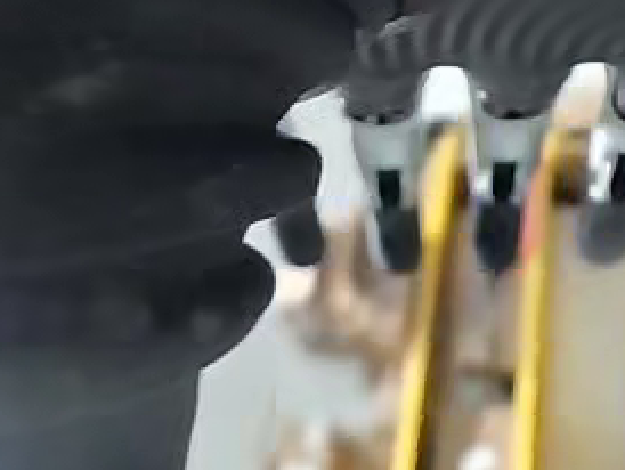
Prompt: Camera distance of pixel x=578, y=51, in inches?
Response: Looks like 3.3 in.

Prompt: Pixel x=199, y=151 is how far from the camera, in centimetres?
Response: 6.5 cm from the camera.

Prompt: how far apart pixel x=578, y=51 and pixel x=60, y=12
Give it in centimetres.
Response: About 5.9 cm, straight-line.

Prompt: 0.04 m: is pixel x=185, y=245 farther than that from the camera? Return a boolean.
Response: True

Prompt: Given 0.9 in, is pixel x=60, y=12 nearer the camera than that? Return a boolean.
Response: False

